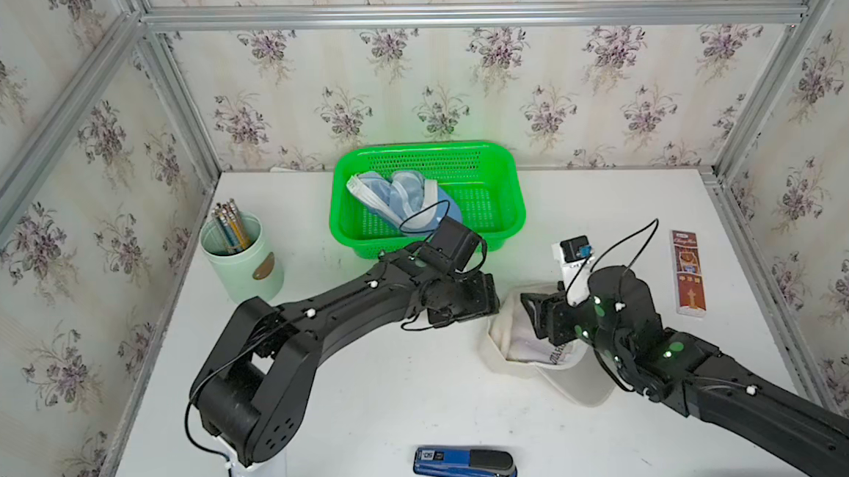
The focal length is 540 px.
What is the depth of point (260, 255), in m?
0.92
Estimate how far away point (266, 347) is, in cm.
53.0
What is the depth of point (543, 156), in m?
1.24
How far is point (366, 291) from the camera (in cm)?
59.1
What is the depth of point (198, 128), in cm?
114.4
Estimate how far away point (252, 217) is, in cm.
94.9
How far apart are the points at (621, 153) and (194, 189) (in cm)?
97.3
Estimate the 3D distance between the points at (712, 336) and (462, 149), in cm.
60.2
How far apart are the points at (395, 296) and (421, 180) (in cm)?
56.4
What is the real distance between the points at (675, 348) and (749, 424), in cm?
10.9
